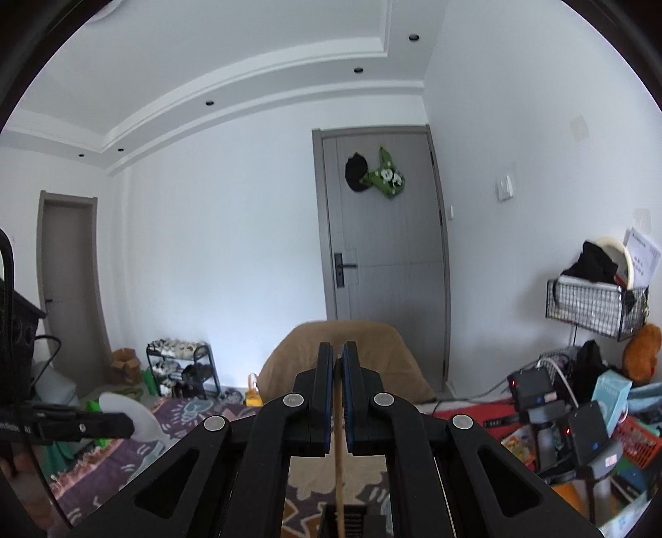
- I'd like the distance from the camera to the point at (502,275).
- 0.93 m
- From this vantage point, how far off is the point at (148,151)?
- 1.72 m
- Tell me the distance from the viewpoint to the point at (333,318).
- 1.77 m
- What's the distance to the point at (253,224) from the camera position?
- 1.75 m
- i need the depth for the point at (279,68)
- 1.23 m
